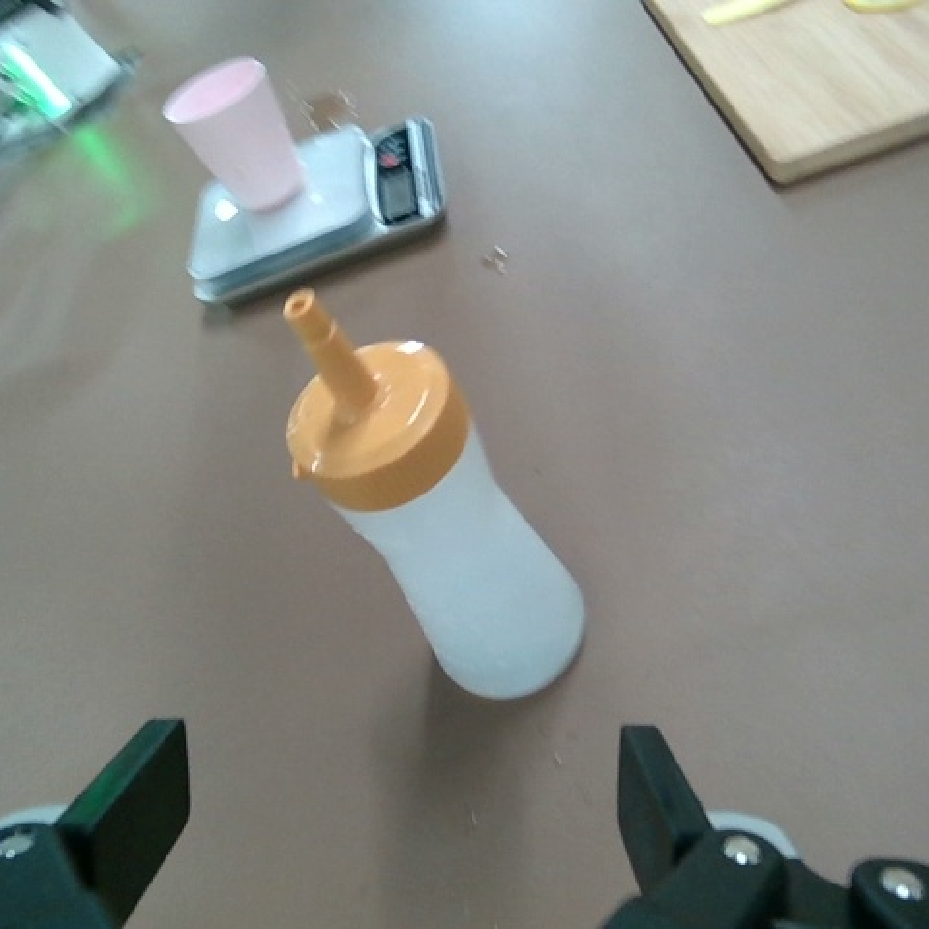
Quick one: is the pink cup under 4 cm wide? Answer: No.
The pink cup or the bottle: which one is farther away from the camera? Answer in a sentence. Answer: I think the pink cup.
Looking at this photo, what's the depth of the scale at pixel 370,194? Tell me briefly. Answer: Somewhere near 55.4 cm.
